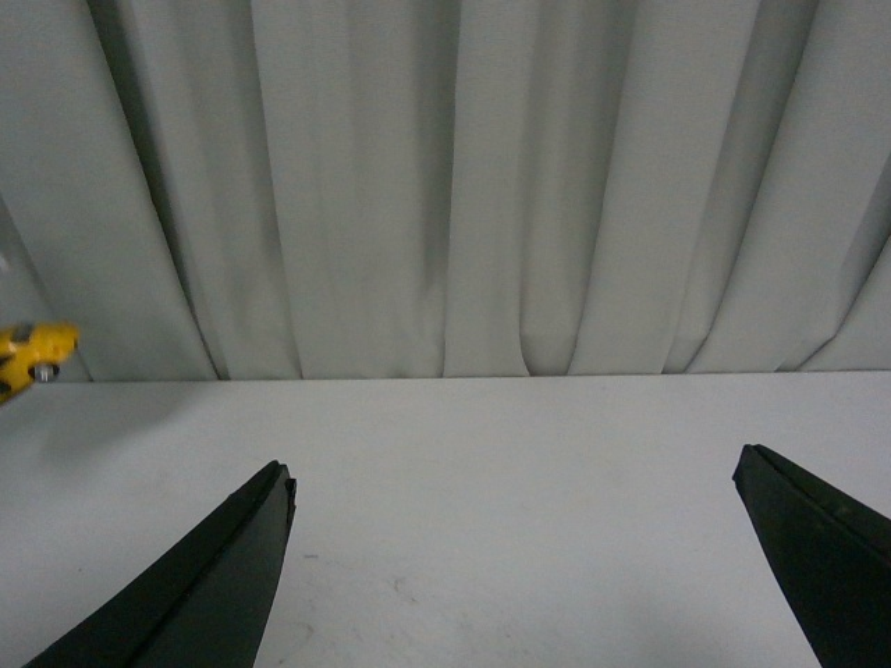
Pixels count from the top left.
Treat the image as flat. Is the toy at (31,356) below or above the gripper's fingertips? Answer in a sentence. In the image, the toy at (31,356) is above the gripper's fingertips.
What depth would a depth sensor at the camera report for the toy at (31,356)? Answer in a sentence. The estimated depth of the toy at (31,356) from the camera is 14.5 inches.
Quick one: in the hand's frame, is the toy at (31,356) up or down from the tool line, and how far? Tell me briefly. It's 4.9 inches down.
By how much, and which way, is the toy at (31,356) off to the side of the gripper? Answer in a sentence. Taken left-right from the claw, the toy at (31,356) is located 11.3 inches to the left.
